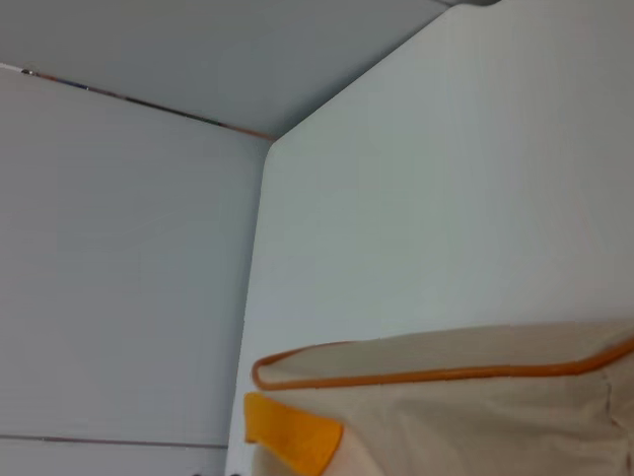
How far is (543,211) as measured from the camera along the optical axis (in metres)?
0.380

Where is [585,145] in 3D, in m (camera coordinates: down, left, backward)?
(-0.054, -0.158, -0.364)

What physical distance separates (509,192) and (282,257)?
386 mm

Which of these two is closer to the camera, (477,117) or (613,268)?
(613,268)

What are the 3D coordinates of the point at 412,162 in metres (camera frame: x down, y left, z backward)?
(-0.064, -0.081, -0.523)

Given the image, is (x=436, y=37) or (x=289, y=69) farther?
(x=289, y=69)

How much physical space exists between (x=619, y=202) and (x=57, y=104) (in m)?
0.656

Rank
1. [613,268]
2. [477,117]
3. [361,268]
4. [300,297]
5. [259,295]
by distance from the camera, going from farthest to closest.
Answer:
[259,295]
[300,297]
[361,268]
[477,117]
[613,268]

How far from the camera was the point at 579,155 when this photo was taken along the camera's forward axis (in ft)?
1.202

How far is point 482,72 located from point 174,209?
0.472 meters

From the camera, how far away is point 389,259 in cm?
52.4

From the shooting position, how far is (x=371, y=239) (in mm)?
559

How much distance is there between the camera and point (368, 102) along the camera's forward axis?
623 mm

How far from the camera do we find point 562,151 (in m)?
0.377

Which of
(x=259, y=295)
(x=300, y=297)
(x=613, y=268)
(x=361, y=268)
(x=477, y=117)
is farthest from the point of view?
(x=259, y=295)

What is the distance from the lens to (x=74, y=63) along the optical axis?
0.726m

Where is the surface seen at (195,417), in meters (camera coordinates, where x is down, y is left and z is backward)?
(0.226, 0.153, -0.776)

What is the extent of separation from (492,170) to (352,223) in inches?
7.70

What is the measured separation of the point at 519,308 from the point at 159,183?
548mm

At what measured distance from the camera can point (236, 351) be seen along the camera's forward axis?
815mm

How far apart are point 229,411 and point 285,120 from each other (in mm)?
389

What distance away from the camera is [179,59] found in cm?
69.2
